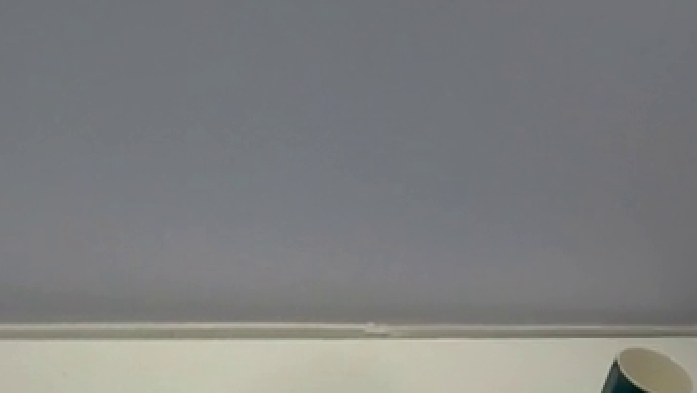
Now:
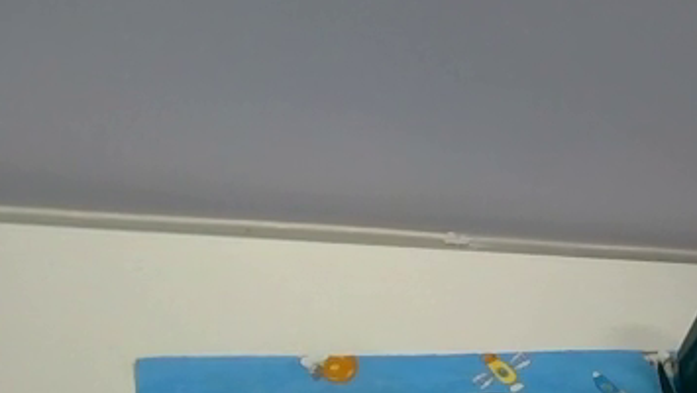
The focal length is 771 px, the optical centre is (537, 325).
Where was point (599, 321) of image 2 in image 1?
out of view
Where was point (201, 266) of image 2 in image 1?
[125, 368]
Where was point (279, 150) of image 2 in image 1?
[200, 254]
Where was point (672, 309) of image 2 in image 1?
[583, 380]
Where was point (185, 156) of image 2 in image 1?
[108, 265]
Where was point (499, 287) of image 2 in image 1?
[419, 371]
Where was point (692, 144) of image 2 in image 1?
[590, 227]
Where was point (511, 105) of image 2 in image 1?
[419, 201]
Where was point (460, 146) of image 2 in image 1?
[373, 241]
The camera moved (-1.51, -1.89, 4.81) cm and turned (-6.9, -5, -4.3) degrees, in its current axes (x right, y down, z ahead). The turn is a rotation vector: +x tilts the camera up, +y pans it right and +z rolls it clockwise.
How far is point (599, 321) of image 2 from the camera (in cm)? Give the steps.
Match in image 1: out of view, so can't triangulate
Depth by eye ≈ 78.4 cm
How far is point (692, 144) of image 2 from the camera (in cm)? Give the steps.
Match in image 1: (590, 227)
Lens distortion: small
Without the rotation = (590, 227) rotated by (6.9, 5, 4.3) degrees = (671, 136)
Shift in x = 671 - 692 = -21 px
Pixels from centre = 671 - 537 = 134 px
Depth = (focal length · move right - pixels from centre · move ahead) / shift = (771 · (-1.51) - 134 · 4.81) / (-21) = (-1164.21 - 644.54) / (-21) = -1808.75 / (-21) = 86.1 cm
